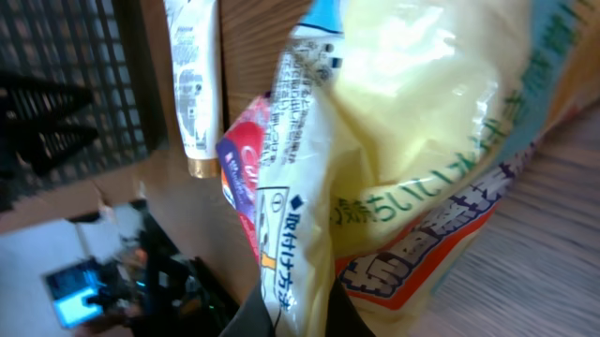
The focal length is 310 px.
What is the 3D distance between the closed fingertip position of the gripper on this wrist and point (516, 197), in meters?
0.127

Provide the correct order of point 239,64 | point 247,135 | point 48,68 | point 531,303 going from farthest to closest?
point 48,68, point 239,64, point 247,135, point 531,303

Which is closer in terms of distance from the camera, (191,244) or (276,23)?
(276,23)

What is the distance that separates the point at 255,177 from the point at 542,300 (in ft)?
0.601

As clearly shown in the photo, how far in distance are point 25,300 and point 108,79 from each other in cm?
318.4

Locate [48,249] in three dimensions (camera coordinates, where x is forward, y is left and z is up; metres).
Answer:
(2.672, 2.211, -0.730)

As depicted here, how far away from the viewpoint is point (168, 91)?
49.1cm

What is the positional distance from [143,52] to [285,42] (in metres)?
0.388

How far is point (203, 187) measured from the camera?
47.7 centimetres

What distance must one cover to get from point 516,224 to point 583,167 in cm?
4.0

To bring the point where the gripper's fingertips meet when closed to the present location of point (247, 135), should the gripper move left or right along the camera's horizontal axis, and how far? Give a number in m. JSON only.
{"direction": "left", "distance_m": 0.036}

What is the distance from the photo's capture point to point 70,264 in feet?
9.081

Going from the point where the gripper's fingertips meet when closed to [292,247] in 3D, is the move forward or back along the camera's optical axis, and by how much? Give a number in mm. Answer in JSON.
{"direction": "back", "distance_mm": 27}

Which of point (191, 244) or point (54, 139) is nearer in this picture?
point (54, 139)

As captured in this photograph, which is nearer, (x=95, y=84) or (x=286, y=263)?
(x=286, y=263)

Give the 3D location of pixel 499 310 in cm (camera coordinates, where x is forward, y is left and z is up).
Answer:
(17.4, -11.6, -8.3)

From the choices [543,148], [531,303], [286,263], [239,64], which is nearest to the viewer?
[286,263]

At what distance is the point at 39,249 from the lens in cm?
263.9

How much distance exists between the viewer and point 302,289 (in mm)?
65

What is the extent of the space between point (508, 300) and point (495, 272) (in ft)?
0.052

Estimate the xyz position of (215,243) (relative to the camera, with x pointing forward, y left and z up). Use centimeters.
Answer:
(50.6, 13.7, -12.7)

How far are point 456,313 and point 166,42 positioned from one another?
480mm

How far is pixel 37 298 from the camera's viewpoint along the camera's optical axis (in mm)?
2629

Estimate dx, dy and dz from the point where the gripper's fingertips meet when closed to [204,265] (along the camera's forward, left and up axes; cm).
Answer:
(48.6, 17.7, -15.3)

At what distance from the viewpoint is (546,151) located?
0.138 m

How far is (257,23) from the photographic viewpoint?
0.274m

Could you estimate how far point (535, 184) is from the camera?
0.145 meters
